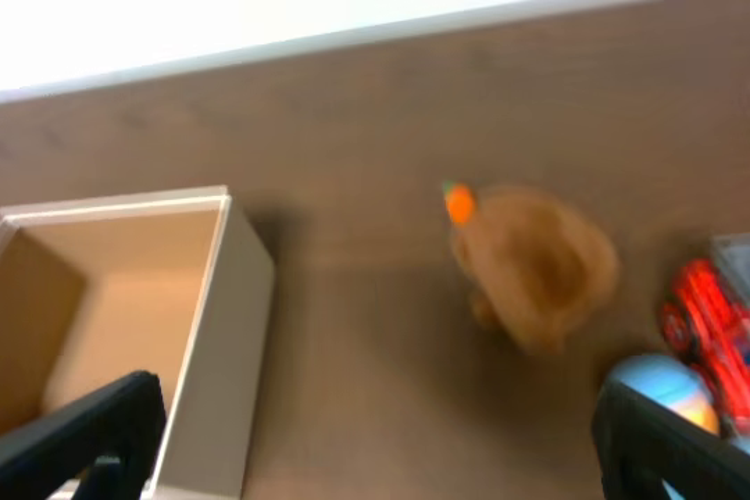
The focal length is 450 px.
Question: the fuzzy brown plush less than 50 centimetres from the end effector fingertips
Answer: yep

